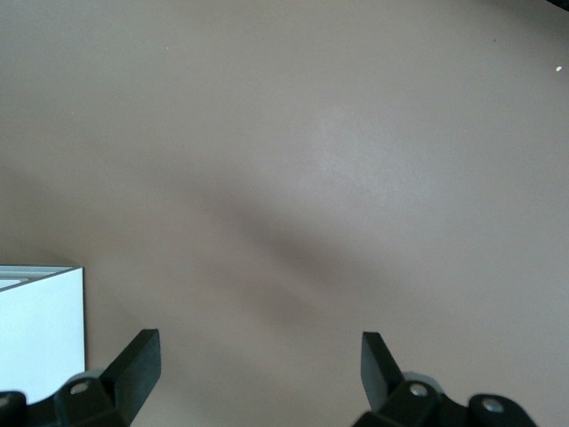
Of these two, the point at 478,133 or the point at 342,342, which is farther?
the point at 342,342

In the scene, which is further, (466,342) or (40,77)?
(40,77)

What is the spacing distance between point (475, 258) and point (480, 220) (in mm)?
49

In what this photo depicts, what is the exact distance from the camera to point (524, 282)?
424 mm

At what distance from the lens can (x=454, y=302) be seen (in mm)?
437

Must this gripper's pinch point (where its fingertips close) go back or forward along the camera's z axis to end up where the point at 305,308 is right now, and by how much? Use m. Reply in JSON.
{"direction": "forward", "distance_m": 0.300}

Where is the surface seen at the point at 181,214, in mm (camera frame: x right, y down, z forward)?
(-145, 0, 476)

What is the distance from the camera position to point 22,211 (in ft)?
1.669

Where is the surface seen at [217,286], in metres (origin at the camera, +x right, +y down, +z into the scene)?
(-0.096, 0.100, 0.478)

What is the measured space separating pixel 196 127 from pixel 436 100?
1.017 ft

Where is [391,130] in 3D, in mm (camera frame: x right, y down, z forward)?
(132, -106, 431)

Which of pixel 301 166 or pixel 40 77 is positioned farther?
pixel 40 77

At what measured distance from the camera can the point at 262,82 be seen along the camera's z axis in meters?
0.448

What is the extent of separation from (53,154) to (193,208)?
0.740 feet

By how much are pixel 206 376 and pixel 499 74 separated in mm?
552

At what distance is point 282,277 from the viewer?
465mm

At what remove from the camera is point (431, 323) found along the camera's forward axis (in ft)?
1.454

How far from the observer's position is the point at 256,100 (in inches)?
17.74

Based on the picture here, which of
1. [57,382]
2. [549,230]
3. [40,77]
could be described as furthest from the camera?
[40,77]

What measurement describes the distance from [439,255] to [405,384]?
0.363 metres

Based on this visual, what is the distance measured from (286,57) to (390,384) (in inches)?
16.50

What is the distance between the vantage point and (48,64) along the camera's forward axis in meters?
0.486

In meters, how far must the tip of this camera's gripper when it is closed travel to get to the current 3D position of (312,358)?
0.337

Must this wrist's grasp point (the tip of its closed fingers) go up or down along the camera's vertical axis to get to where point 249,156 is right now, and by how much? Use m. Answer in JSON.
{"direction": "up", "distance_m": 0.138}

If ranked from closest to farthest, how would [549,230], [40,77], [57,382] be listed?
[549,230] → [57,382] → [40,77]

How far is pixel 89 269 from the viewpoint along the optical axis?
0.503 m

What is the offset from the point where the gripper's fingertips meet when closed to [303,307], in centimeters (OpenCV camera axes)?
(3.4, 6.5, 30.0)
